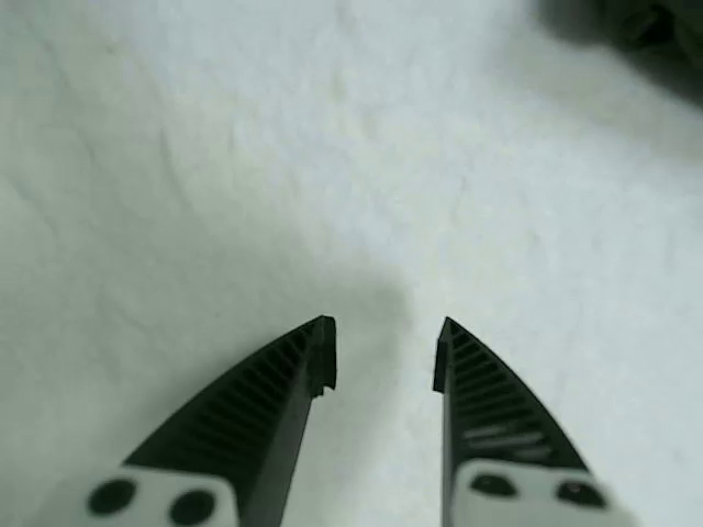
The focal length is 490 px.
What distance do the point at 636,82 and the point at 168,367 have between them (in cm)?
15.8

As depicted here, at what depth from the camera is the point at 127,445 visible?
13.1 centimetres

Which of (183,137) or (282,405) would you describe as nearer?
(282,405)

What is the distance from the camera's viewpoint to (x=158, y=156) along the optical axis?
0.133m

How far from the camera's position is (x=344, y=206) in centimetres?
13.8

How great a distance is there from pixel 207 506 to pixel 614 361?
12.2 centimetres

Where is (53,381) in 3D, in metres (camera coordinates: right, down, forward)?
(-0.080, 0.031, 0.129)

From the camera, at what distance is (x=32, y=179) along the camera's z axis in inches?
5.10

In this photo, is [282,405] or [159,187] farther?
[159,187]

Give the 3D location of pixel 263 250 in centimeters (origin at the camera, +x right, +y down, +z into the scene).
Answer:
(-2.8, -0.4, 13.6)

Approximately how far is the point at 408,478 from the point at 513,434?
0.059 m

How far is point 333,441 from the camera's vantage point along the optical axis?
13.7 centimetres

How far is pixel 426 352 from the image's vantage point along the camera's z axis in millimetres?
140

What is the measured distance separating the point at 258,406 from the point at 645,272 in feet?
0.391

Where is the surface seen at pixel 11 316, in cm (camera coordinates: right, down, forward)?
(-9.1, 1.4, 12.8)

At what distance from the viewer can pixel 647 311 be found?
14.8 centimetres

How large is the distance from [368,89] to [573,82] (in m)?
0.061

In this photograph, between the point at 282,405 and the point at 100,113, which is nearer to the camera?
the point at 282,405

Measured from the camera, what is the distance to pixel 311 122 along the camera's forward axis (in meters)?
0.138

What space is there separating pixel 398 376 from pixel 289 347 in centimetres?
3.7

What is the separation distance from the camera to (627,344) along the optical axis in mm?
147
